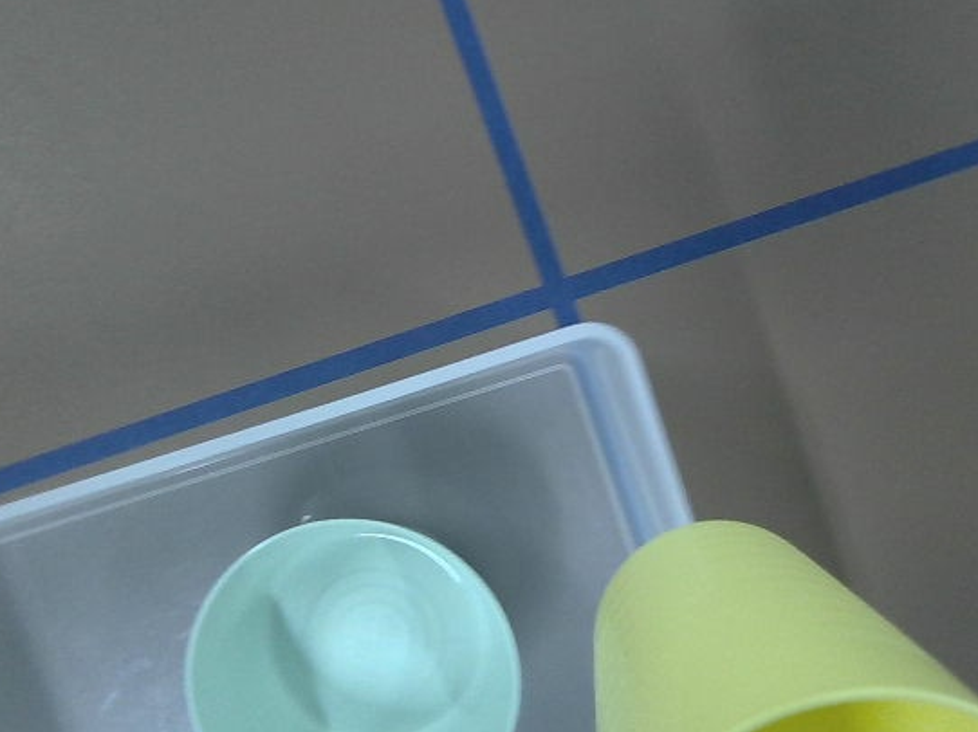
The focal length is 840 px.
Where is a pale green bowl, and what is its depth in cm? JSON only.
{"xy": [354, 664], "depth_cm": 35.6}
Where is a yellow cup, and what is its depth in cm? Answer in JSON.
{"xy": [751, 675], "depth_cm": 13.4}
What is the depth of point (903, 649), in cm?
13.9
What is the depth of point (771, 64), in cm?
34.9
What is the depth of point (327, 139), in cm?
34.5
